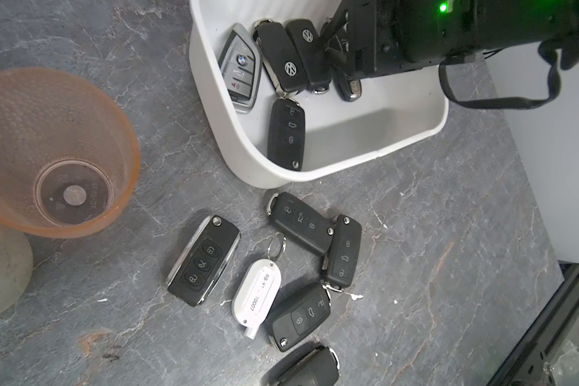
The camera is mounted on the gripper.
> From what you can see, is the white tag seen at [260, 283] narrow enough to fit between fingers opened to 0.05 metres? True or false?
true
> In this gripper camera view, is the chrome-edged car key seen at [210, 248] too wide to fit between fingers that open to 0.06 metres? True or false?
false
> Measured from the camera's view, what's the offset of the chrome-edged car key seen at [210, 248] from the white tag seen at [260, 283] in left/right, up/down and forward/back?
0.037 metres to the left, 0.028 metres up, 0.021 metres back
